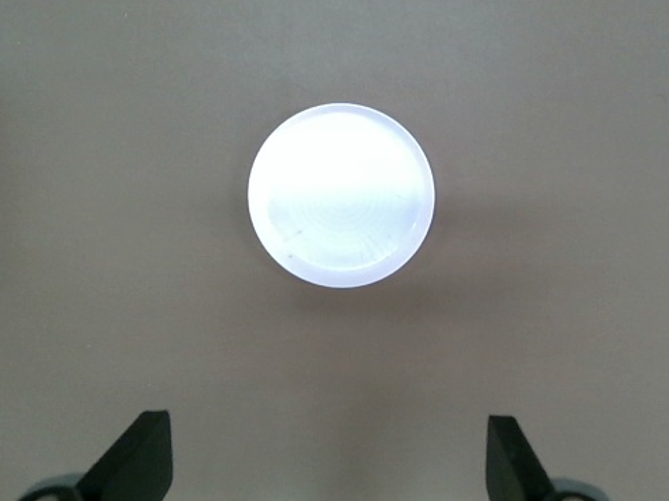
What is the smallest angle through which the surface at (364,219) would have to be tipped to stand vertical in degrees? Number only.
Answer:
90
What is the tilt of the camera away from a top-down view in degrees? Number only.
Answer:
15
